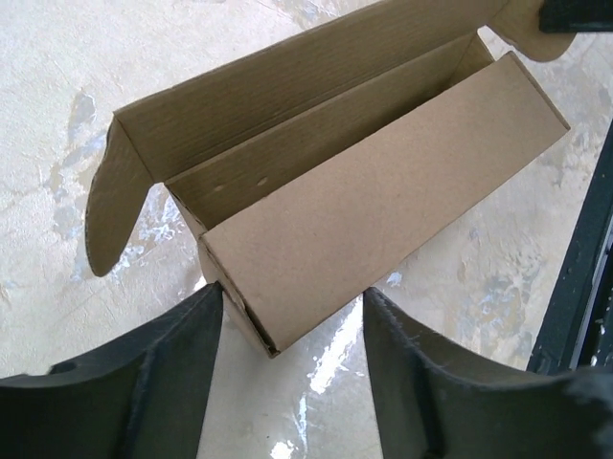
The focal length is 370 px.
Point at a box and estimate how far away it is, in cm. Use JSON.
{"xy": [307, 120], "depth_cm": 15.7}
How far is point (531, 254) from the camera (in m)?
0.267
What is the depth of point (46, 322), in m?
0.196
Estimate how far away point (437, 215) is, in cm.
15.1
